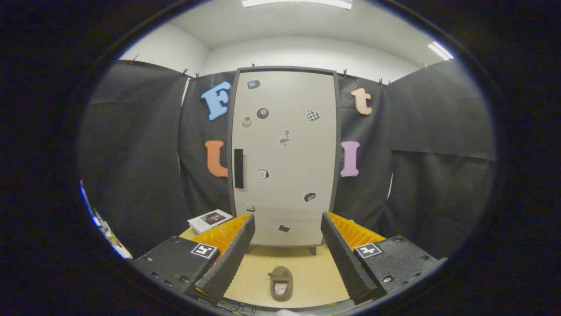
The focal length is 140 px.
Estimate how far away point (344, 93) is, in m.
0.949
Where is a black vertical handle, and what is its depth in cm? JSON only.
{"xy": [239, 168], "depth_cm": 44.2}
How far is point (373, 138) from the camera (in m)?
0.949
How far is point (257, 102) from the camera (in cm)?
42.8
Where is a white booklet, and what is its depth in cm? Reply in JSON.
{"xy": [209, 220], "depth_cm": 66.3}
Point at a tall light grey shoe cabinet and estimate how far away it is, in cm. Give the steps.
Location: (285, 153)
Edge pixels: (232, 156), (335, 160)
Apparent span = sqrt((335 - 232)**2 + (160 - 156)**2) = 103 px
Physical span ~ 33.9 cm
Distance from the camera = focal length * physical span / apparent span = 140 * 33.9 / 103 = 46.1 cm
